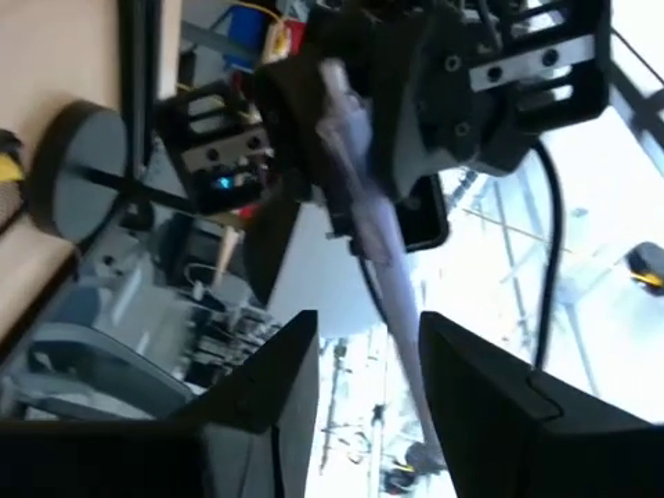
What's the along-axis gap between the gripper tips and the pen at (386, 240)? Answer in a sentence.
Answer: Ignoring sideways offset, the pen at (386, 240) is ahead of the fingertips along the tool axis by 2.4 cm.
